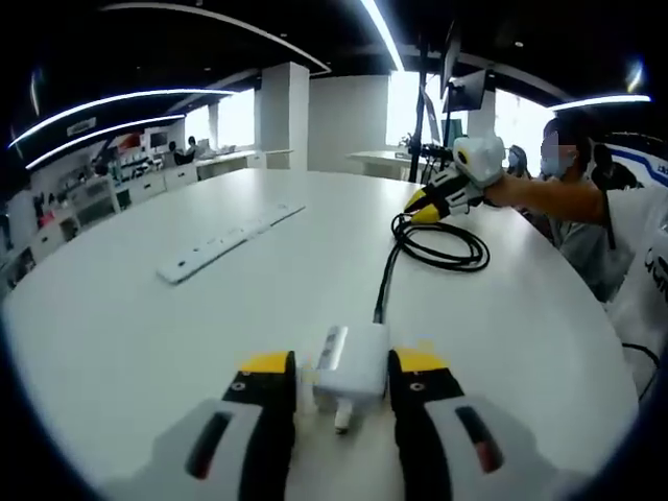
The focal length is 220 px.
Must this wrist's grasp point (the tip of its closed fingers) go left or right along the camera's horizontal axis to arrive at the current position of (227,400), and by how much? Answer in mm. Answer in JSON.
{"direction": "left", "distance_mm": 37}

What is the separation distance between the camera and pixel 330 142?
481.5cm

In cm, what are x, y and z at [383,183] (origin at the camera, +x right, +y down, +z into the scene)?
(14.6, -20.8, 66.8)

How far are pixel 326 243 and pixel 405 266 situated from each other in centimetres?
10.7

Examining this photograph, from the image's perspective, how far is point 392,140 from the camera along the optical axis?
4262 millimetres

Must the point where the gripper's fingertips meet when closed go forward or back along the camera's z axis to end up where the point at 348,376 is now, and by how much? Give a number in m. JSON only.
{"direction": "back", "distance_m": 0.039}

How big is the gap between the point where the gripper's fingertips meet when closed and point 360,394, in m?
0.05

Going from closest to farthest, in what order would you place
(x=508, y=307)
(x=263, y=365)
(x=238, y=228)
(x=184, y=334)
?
(x=263, y=365) < (x=184, y=334) < (x=508, y=307) < (x=238, y=228)

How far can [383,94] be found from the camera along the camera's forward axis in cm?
388.5

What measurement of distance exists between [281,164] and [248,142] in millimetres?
1902

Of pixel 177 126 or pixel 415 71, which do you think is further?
pixel 177 126

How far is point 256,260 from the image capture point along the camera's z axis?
0.25 m

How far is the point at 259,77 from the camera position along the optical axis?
3.71 metres

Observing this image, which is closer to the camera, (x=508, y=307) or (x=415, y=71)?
(x=508, y=307)

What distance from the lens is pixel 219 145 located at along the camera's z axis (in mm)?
5193

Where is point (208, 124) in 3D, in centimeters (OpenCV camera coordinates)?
(-390.3, -373.2, 501.4)

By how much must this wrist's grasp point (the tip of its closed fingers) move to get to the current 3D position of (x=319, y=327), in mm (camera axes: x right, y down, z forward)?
(-11, 11, 41)

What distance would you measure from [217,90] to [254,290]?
6.03 meters

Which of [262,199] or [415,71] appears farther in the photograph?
[415,71]

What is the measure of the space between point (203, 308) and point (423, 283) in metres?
0.22

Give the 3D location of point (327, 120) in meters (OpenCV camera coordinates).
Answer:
(-0.250, -3.045, 4.611)

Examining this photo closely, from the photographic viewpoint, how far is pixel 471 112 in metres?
3.33

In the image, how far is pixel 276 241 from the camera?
29.0cm

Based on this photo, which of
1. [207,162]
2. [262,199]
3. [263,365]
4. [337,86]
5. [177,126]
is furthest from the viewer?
[177,126]

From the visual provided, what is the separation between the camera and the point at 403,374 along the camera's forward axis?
8.1cm

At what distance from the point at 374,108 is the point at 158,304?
5.15 m

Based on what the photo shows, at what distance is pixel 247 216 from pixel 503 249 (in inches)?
17.83
